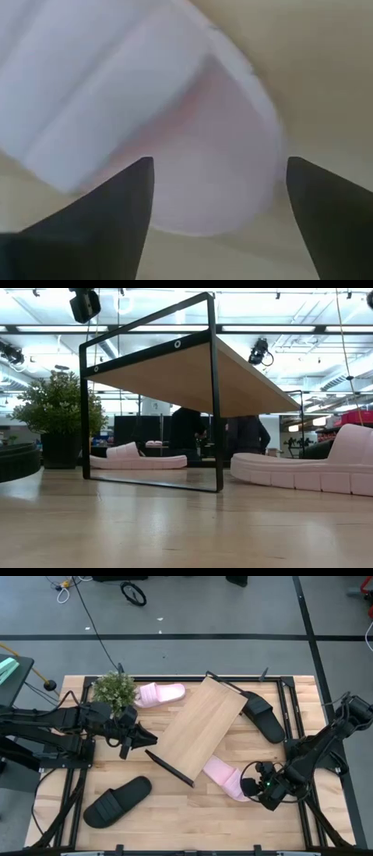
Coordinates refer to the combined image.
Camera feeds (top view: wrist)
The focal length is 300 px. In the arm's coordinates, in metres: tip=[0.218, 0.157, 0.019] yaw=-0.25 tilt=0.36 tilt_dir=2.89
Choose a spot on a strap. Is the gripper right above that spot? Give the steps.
Strap: at (78, 67)
Going straight down, the gripper lands at: (242, 136)
Offset right in the picture ≈ -0.057 m
Offset up in the picture ≈ 0.033 m
Picture right, in the arm's axes = (cos(yaw), sin(yaw)) = (cos(-0.25), sin(-0.25)) = (0.969, -0.247)
Picture up, in the arm's axes = (-sin(yaw), cos(yaw)) = (0.247, 0.969)
Move = offset right · picture right + offset up · picture up = -0.057 · (0.969, -0.247) + 0.033 · (0.247, 0.969) = (-0.047, 0.046) m
New position = tip + move = (0.218, 0.157) + (-0.047, 0.046) = (0.171, 0.203) m
Length of the move = √((-0.047)² + 0.046²) = 0.066 m
Lined up (within 0.02 m)? 0.066 ≥ 0.02, so no
